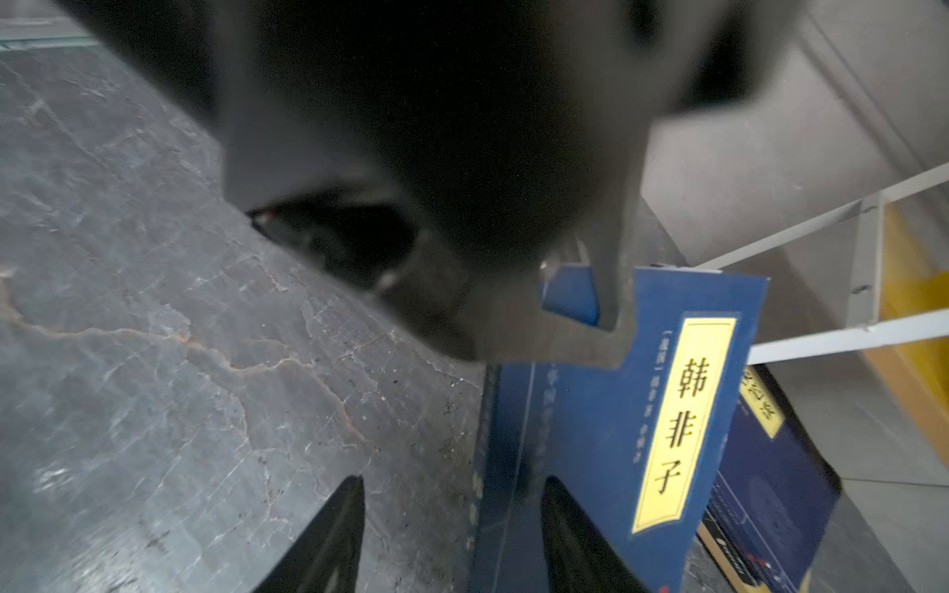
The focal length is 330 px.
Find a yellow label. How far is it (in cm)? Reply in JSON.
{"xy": [697, 367], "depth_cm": 13.3}
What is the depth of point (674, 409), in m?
0.132
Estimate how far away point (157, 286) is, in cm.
22.1
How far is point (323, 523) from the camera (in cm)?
7.0
